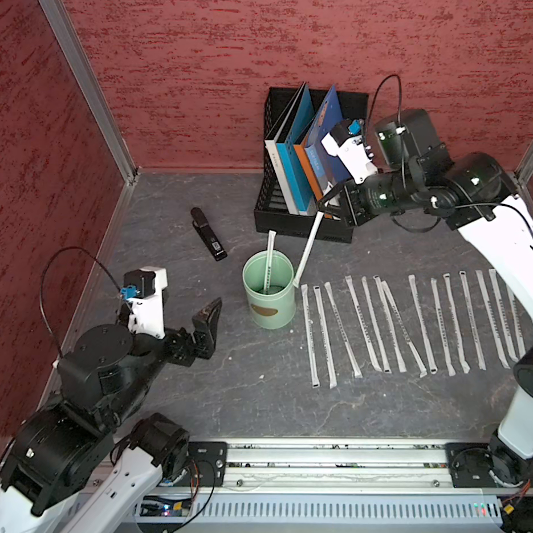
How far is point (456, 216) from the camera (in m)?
0.471
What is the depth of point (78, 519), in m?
0.560
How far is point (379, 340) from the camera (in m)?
0.905
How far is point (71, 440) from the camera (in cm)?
43.2
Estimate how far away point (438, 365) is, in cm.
87.4
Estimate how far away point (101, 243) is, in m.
1.126
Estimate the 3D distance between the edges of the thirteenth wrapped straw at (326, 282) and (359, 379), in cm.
23.0
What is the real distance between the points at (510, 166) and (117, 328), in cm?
117.3
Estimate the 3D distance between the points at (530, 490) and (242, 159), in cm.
101.6
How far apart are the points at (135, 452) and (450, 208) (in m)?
0.596
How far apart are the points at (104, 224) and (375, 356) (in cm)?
80.8
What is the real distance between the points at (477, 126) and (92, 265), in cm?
109.6
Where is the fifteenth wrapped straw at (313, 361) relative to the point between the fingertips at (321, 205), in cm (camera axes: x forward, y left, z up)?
20.8, 1.1, -33.0
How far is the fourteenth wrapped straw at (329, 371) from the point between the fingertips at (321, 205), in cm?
39.5
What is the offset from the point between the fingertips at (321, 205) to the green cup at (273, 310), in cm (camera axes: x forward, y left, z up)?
18.9, 9.4, -21.6
